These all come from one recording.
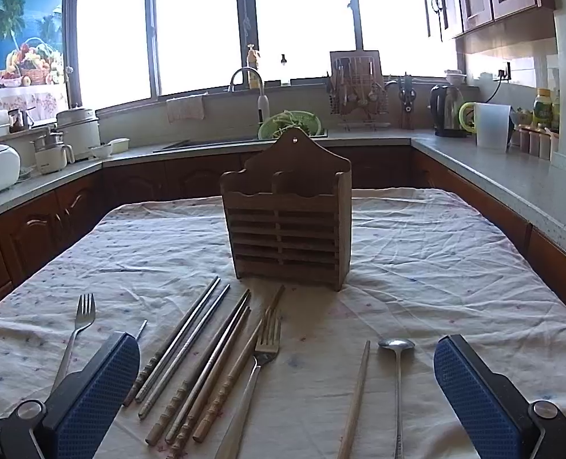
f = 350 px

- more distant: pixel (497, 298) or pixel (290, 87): pixel (290, 87)
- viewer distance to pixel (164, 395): 10.6 inches
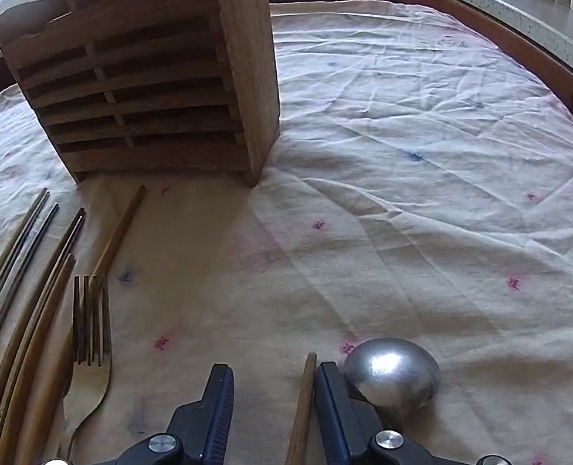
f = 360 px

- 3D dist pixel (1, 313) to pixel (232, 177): 6.3 inches
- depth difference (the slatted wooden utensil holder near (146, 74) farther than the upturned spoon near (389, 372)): 1.6 inches
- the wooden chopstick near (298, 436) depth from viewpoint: 4.3 inches
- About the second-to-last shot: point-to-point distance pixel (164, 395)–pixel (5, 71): 87.2 inches
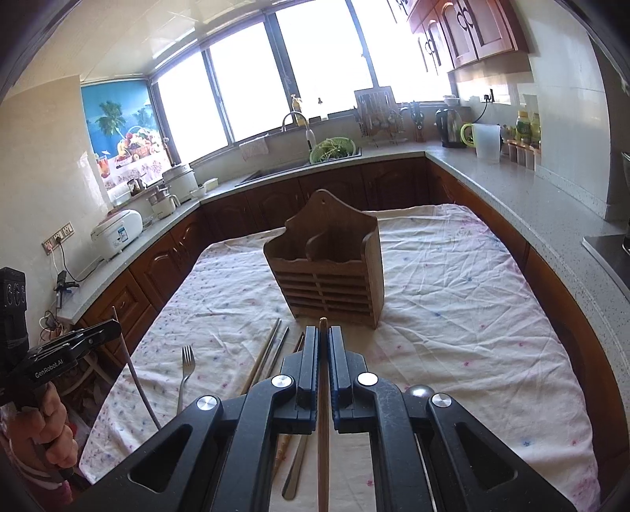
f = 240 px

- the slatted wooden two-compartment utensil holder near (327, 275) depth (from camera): 12.4 inches
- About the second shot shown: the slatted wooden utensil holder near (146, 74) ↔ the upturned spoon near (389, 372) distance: 6.7 inches
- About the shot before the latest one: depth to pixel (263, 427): 4.4 inches
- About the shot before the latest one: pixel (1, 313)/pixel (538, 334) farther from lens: pixel (1, 313)
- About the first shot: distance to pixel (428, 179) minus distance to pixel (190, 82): -37.9 inches
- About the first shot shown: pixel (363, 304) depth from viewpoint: 15.0 inches
